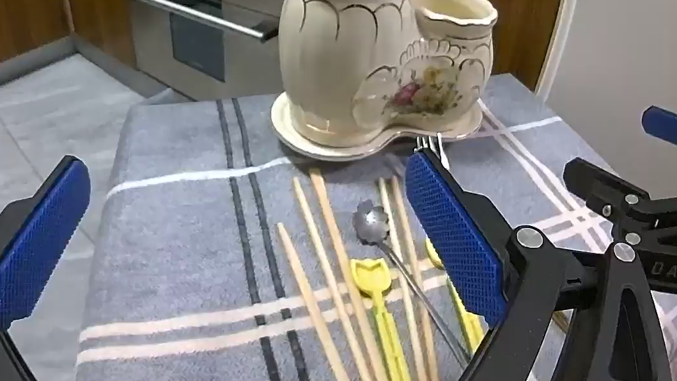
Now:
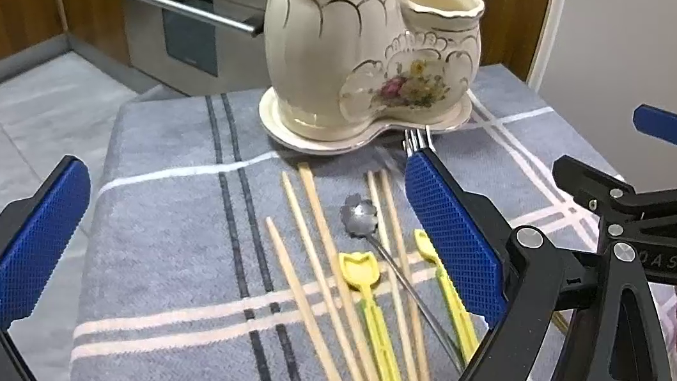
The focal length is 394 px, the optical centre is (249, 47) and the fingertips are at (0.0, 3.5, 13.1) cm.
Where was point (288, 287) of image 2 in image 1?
[300, 293]
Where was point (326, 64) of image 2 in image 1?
[341, 69]
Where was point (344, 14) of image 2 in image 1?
[360, 19]
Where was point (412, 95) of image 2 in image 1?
[425, 102]
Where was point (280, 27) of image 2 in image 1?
[295, 31]
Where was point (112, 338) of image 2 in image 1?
[119, 342]
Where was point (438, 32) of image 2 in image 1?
[452, 40]
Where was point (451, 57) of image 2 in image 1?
[464, 64]
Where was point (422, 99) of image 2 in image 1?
[435, 106]
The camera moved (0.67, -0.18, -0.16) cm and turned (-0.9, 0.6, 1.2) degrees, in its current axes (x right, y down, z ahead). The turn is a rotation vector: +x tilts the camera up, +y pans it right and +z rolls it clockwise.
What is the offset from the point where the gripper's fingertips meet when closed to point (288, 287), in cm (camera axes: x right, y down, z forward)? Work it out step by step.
Same point in image 1: (300, 293)
Lens distortion: too large to triangulate
Estimated depth ~ 19.6 cm
Right of the camera ~ 2.3 cm
Down from the camera ~ 13.8 cm
Offset = (right, down, depth) - fingertips = (2.3, 13.8, 19.6) - (0.0, 3.5, 13.1) = (2.3, 10.3, 6.5) cm
Is that point where the fingertips would close? no
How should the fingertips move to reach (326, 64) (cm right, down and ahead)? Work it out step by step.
Same point in image 1: (341, 69)
Lens distortion: small
Corrected for the turn = (341, 69) rotated by (0.9, -0.6, -1.2) degrees = (337, 61)
Shift in x = 337 - 326 = 11 px
Pixels from centre = 337 - 249 = 88 px
Depth = (focal length * move right - pixels from centre * move ahead) / shift = (394 * 0.67 - 88 * (-0.16)) / 11 = (263.98 - (-14.08)) / 11 = 278.06 / 11 = 25.3 cm
Right of the camera ~ 5.1 cm
Down from the camera ~ 1.1 cm
Offset = (right, down, depth) - fingertips = (5.1, 1.1, 25.3) - (0.0, 3.5, 13.1) = (5.1, -2.4, 12.2) cm
Is that point where the fingertips would close? no
